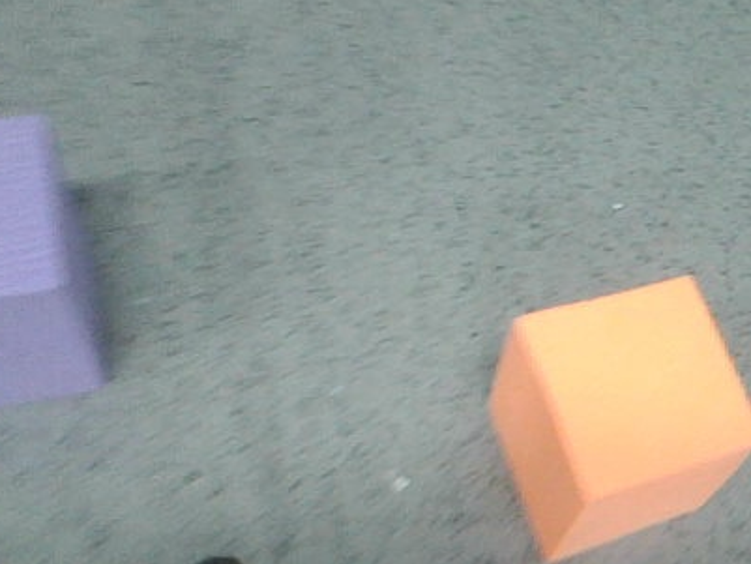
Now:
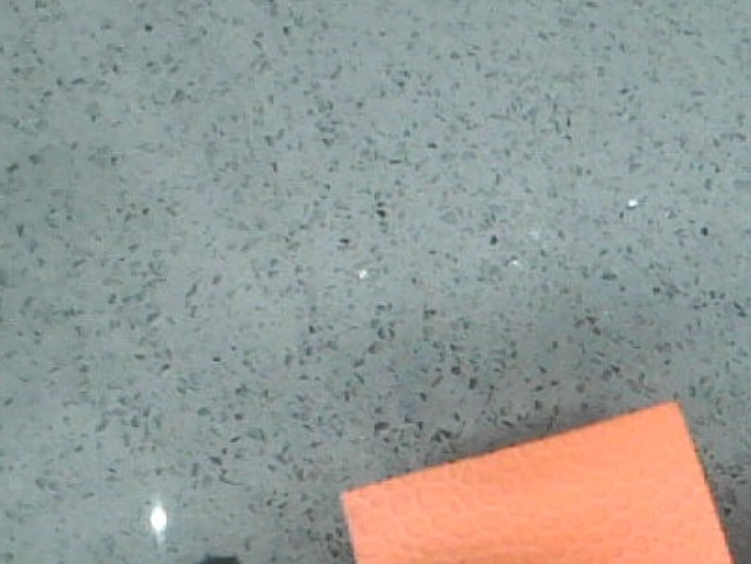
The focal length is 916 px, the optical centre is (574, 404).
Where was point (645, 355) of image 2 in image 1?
hidden
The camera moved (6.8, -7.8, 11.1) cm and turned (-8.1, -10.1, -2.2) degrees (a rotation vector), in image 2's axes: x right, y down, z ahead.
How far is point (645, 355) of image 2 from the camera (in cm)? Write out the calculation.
In image 1: hidden, so can't triangulate
Depth by eye: about 22.7 cm
